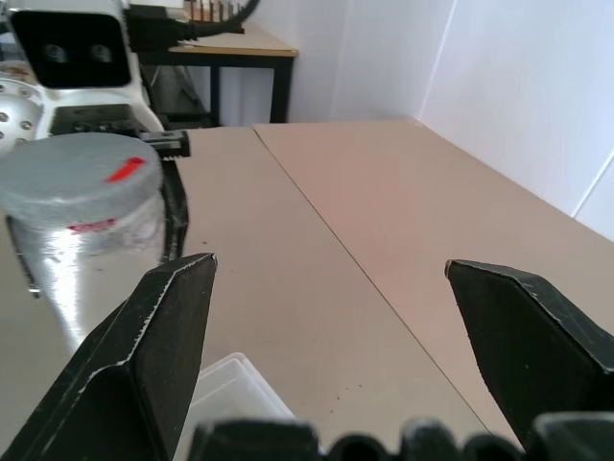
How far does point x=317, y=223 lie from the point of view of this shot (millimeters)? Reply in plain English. Relative to the camera, point x=317, y=223 sits at a depth of 492 mm.
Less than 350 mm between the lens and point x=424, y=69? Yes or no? No.
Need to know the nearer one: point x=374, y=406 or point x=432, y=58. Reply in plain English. Of point x=374, y=406 and point x=432, y=58, the shallower in depth is point x=374, y=406.
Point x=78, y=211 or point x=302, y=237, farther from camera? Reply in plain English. Of the two, point x=78, y=211 and point x=302, y=237, the farther is point x=302, y=237.
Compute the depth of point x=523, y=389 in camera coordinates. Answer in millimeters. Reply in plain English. Looking through the camera, point x=523, y=389 is about 72 mm away.
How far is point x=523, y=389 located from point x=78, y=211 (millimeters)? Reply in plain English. The distance separating point x=523, y=389 and point x=78, y=211 is roughly 122 mm.
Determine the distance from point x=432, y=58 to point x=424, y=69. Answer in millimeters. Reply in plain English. The 3D distance between point x=432, y=58 and point x=424, y=69 comes to 26 mm.
